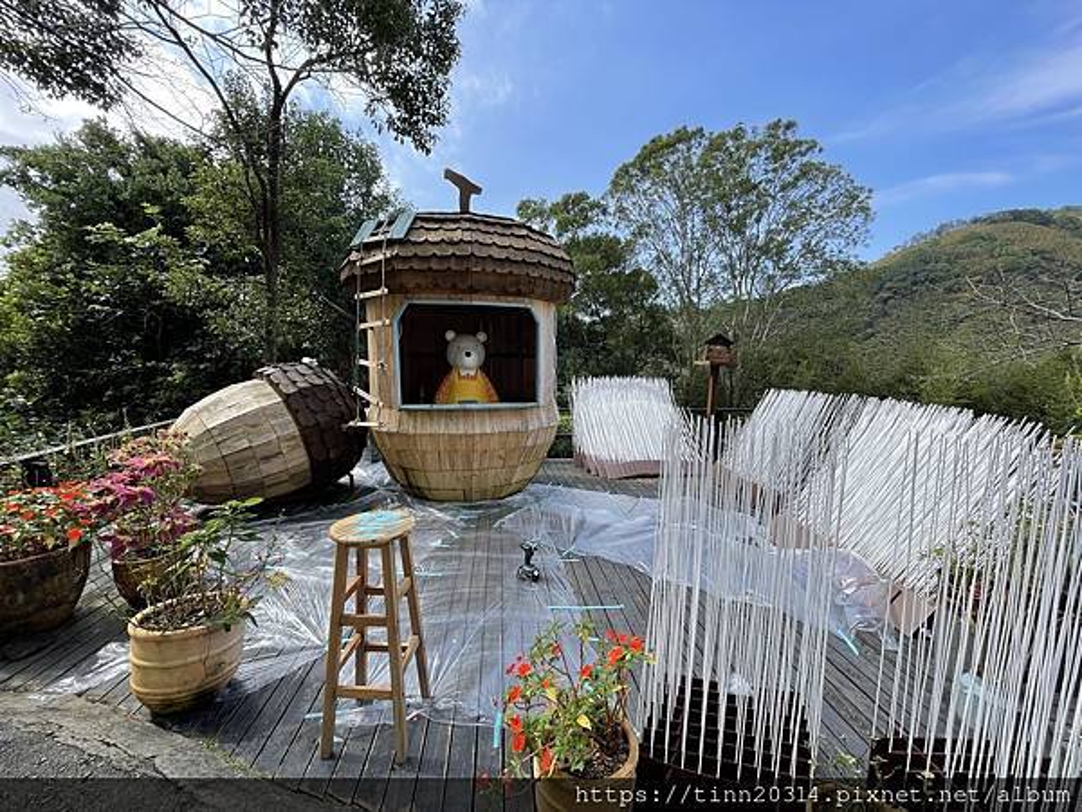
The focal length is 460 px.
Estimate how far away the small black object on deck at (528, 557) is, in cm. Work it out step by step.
Edges: (533, 542), (528, 582)
Physical size ≈ 27.7 cm
Size in pixels = √((533 − 528)² + (582 − 542)²) = 40 px
Depth = focal length × physical size / size in pixels = 460 × 27.7 / 40 = 318.6 cm
